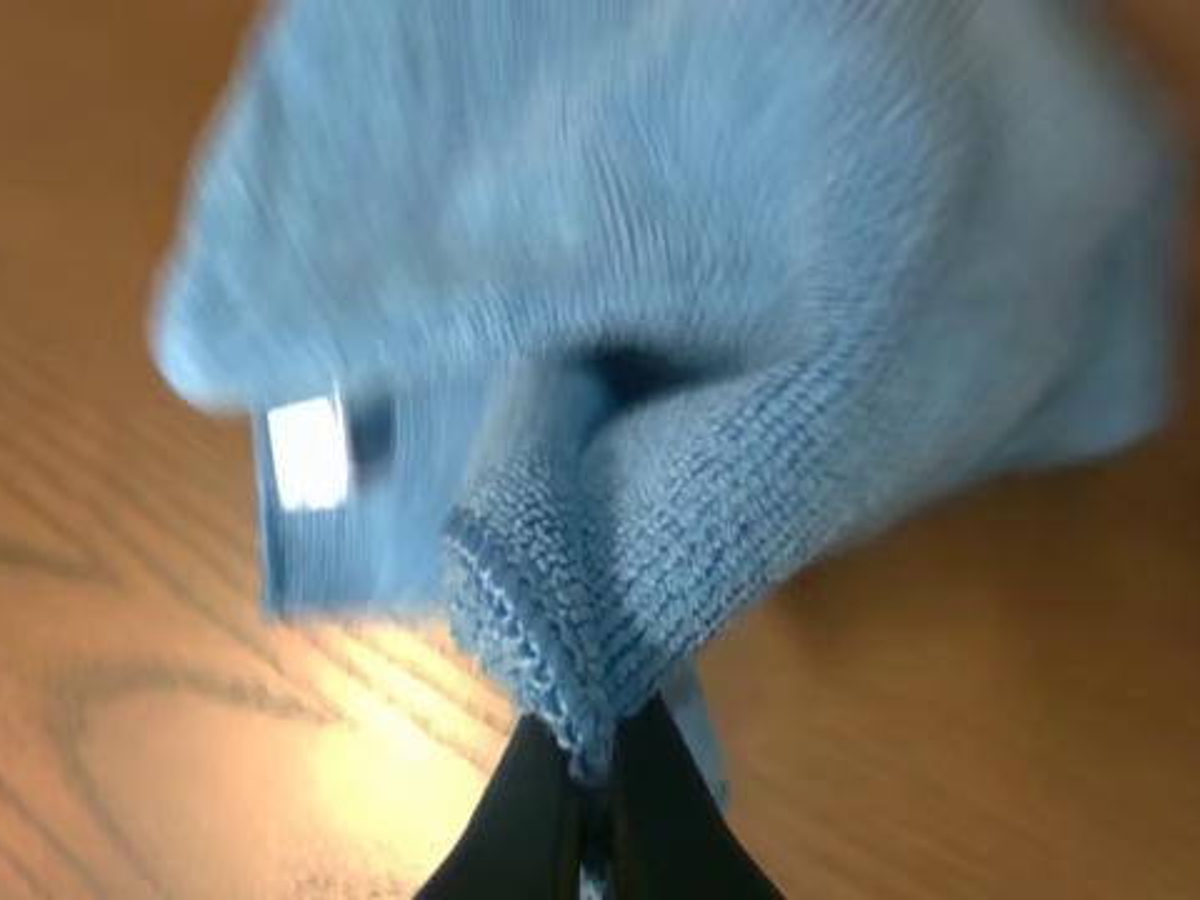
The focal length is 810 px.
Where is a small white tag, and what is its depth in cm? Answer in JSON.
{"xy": [306, 428], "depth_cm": 21.9}
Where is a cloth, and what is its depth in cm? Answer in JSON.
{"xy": [706, 263], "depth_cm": 18.6}
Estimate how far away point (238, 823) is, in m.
0.217
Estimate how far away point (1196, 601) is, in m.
0.165
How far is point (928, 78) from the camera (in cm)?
17.4
